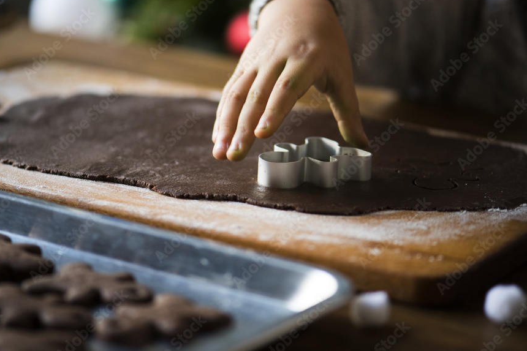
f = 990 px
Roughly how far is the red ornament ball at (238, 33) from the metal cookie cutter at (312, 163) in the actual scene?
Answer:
In the real scene, the red ornament ball at (238, 33) and the metal cookie cutter at (312, 163) are separated by 22.1 inches, point to point.
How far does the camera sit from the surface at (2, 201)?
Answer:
The surface at (2, 201) sits 18.7 inches from the camera.
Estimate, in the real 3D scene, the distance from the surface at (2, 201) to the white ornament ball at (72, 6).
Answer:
The direct distance between the surface at (2, 201) and the white ornament ball at (72, 6) works out to 24.1 inches.
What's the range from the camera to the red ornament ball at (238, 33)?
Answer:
Looking through the camera, the red ornament ball at (238, 33) is about 42.2 inches away.
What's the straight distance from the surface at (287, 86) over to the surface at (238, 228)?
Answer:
Between the surface at (287, 86) and the surface at (238, 228), the distance is 3.5 inches.
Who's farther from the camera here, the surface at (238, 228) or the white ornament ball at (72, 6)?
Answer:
Between the surface at (238, 228) and the white ornament ball at (72, 6), the one lying at greater depth is the white ornament ball at (72, 6).
